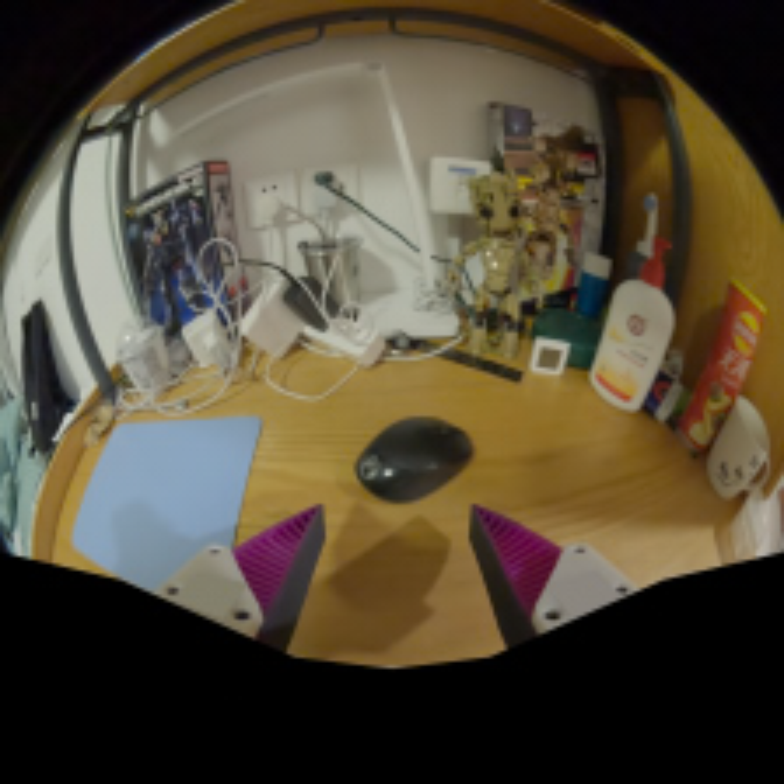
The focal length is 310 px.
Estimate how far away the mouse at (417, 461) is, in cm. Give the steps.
True span ≈ 6.0 cm
Edges: (385, 429), (440, 484)
Span in the image = sqrt((440 - 385)^2 + (484 - 429)^2) = 78 px
Distance from the camera = focal length * true span / span in the image = 310 * 6.0 / 78 = 23.8 cm
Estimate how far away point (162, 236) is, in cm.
32.2
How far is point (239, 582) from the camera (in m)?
0.078
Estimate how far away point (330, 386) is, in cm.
34.9
